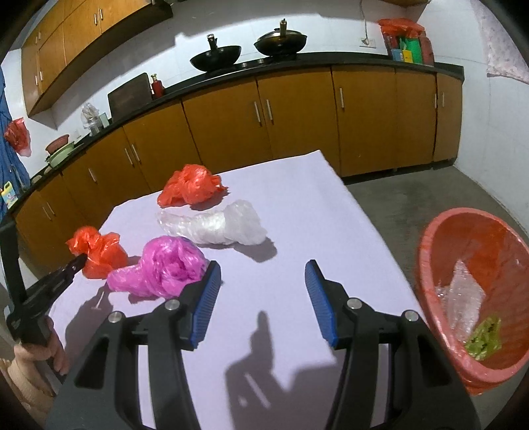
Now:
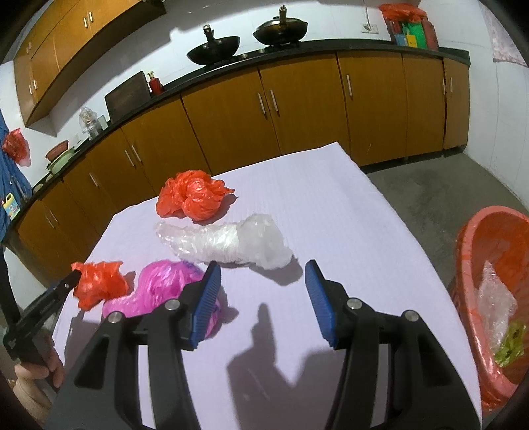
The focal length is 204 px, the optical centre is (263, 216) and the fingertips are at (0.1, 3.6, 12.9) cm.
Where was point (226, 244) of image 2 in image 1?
[216, 227]
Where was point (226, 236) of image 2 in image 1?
[216, 221]
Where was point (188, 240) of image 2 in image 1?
[184, 226]
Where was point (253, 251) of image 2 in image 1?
[235, 229]
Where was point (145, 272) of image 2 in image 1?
[149, 244]
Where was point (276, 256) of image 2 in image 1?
[253, 233]
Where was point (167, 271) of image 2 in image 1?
[168, 243]
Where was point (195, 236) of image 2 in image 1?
[191, 222]
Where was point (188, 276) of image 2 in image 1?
[186, 247]
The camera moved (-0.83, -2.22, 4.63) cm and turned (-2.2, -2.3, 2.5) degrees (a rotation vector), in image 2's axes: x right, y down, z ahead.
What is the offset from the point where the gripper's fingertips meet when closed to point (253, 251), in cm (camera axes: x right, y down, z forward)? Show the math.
Match in image 1: (235, 229)
Lens distortion: small
Without the rotation = (235, 229) rotated by (2.2, 2.3, -2.5) degrees = (244, 222)
Shift in y = 222 − 251 = -29 px
Pixels from centre = 222 − 216 = 6 px
Depth = (focal length × move down − pixels from centre × move ahead) / shift = (204 × (-2.22) − 6 × 4.63) / (-29) = (-452.88 − 27.78) / (-29) = -480.66 / (-29) = 16.6 cm
Right of the camera ≈ -0.8 cm
Down from the camera ≈ 3.0 cm
From the fingertips = (right, down, depth) − fingertips = (-0.8, 3.0, 16.6) − (0.1, 3.6, 12.9) = (-0.9, -0.6, 3.7) cm
Would the fingertips close on that exact spot? no
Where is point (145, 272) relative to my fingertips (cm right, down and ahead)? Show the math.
Match in image 1: (149, 244)
Lens distortion: too large to triangulate
Depth ≈ 16.1 cm
Right of the camera ≈ -10.9 cm
Down from the camera ≈ 5.3 cm
From the fingertips = (right, down, depth) − fingertips = (-10.9, 5.3, 16.1) − (0.1, 3.6, 12.9) = (-11.0, 1.7, 3.2) cm
Would the fingertips close on that exact spot? no
